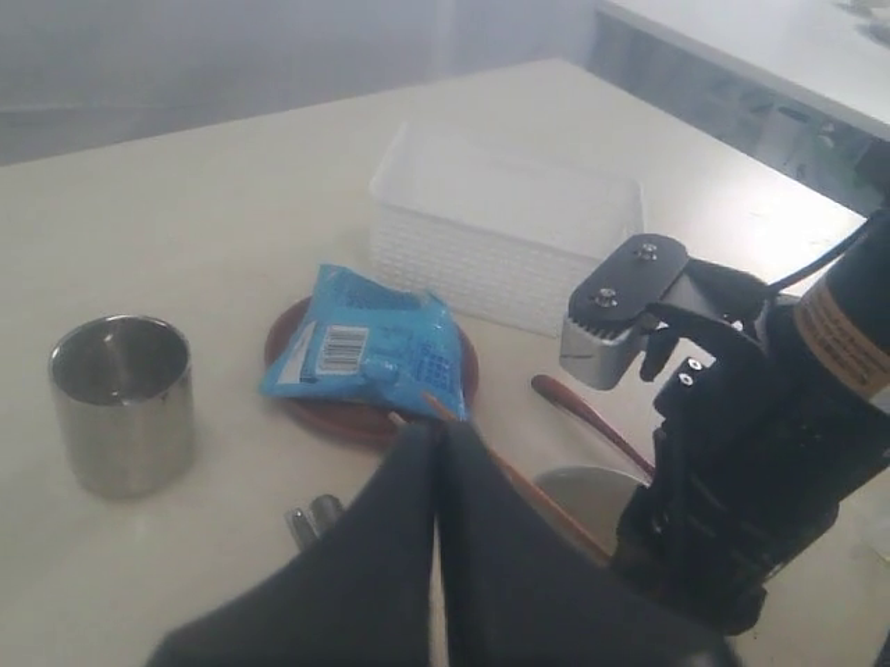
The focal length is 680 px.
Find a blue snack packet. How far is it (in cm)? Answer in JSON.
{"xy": [371, 343], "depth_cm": 43.7}
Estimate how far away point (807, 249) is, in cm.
73.6
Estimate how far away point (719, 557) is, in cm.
26.7
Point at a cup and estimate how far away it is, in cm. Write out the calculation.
Position in the image: (121, 368)
Edge pixels: (116, 315), (126, 496)
Size in pixels = √((126 - 116)² + (496 - 315)²) = 181 px
Physical size ≈ 10.1 cm
Distance from the camera = focal length · physical size / size in pixels = 680 · 10.1 / 181 = 37.9 cm
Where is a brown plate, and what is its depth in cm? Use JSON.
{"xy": [359, 423], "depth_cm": 44.0}
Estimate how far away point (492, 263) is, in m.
0.521
